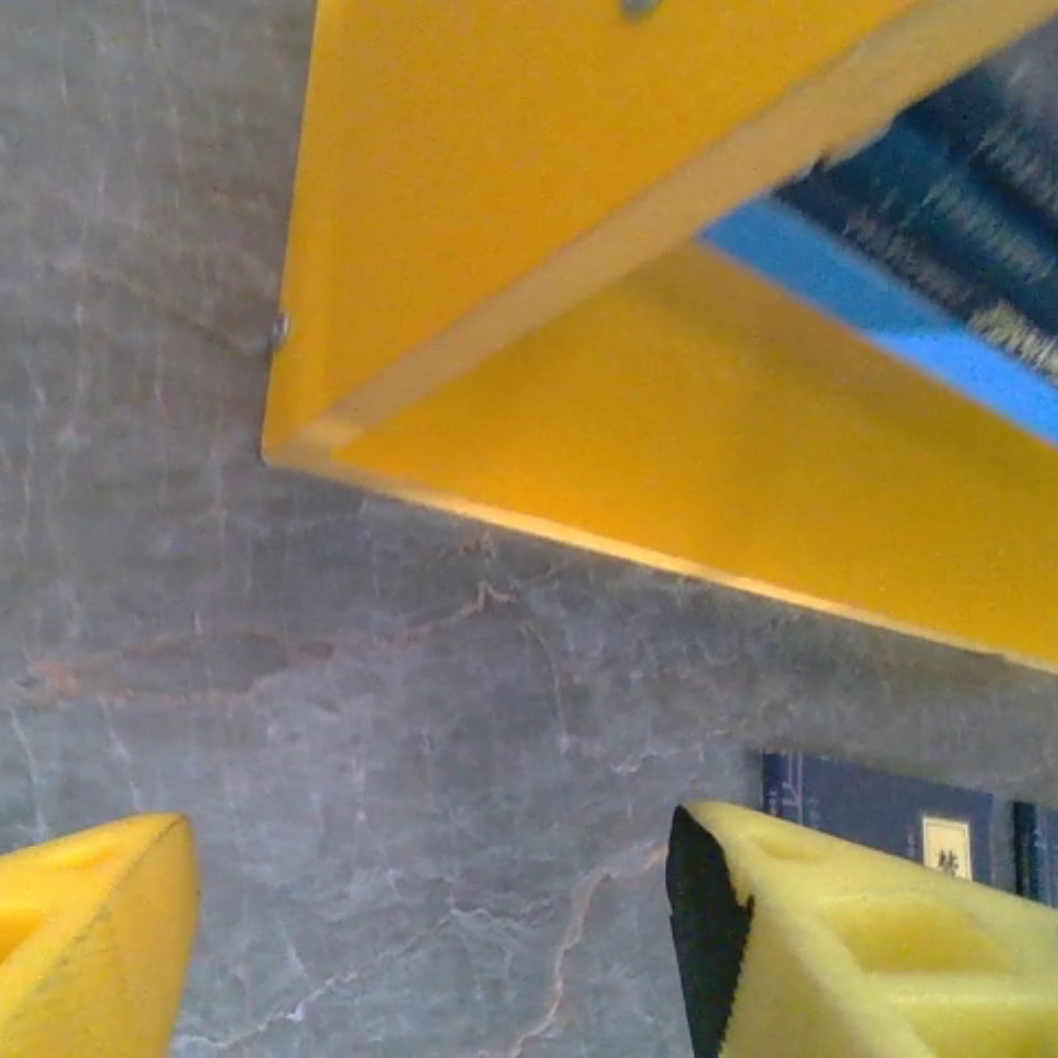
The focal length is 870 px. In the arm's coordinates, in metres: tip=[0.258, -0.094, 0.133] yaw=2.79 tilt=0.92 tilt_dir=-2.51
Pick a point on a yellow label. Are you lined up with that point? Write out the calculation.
Yellow label: pixel (946, 836)
Where the gripper would land if lowered vertically: (109, 812)
Error right in the image: about 0.332 m
Error up in the image: about -0.019 m
Image right, in the arm's axes = (cos(yaw), sin(yaw)) = (cos(2.79), sin(2.79)) = (-0.939, 0.344)
Image up, in the arm's axes = (-sin(yaw), cos(yaw)) = (-0.344, -0.939)
Move = error right * image right + error up * image up = 0.332 * (-0.939, 0.344) + (-0.019) * (-0.344, -0.939) = (-0.305, 0.132) m
Target = tip + move = (0.258, -0.094) + (-0.305, 0.132) = (-0.047, 0.038) m
Distance to move = sqrt((-0.305)^2 + 0.132^2) = 0.332 m
Lined up (within 0.02 m)? 0.332 >= 0.02, so no
